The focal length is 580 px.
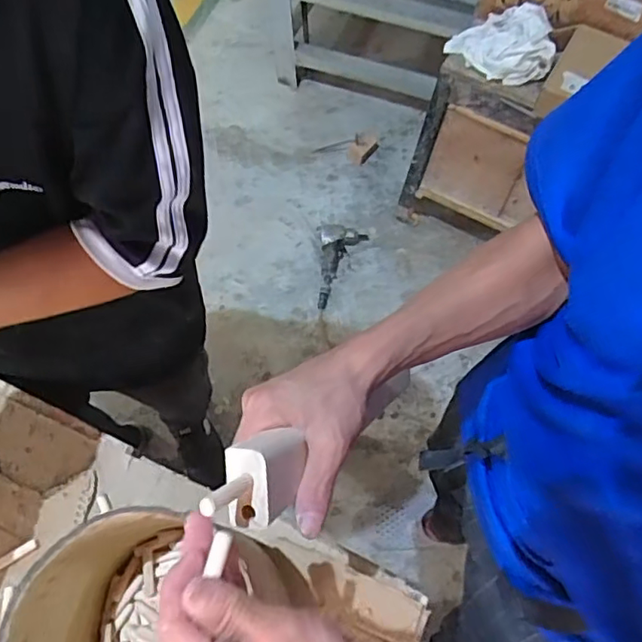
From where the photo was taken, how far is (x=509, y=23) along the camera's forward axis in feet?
3.833

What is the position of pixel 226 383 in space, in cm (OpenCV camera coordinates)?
(-24.3, 16.0, 149.6)

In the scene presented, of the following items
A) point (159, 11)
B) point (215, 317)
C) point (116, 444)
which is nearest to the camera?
point (159, 11)

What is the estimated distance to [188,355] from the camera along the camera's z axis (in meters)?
0.784

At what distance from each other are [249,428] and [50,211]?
254 mm

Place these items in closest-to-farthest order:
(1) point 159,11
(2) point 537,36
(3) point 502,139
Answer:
(1) point 159,11 → (2) point 537,36 → (3) point 502,139

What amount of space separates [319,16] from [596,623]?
6.666ft

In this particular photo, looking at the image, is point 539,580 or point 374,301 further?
point 374,301

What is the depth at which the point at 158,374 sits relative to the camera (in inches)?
30.21

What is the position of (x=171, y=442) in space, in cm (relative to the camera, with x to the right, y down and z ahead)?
(-37.6, 30.6, 146.4)

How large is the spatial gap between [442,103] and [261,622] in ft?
3.950

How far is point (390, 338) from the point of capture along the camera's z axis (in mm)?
436

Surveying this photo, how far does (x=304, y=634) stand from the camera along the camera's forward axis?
0.302 m

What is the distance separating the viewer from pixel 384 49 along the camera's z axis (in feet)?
6.288

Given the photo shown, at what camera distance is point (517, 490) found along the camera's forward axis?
491mm

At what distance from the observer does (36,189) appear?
454 mm

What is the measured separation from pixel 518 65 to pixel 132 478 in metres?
1.038

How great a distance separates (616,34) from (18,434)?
47.31 inches

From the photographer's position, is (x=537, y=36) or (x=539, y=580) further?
(x=537, y=36)

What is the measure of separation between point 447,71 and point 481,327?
0.929 metres

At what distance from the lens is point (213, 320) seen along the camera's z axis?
155.9 centimetres

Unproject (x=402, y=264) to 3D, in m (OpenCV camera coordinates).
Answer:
(0.232, -0.162, 1.645)

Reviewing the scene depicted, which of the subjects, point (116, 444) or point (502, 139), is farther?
point (502, 139)
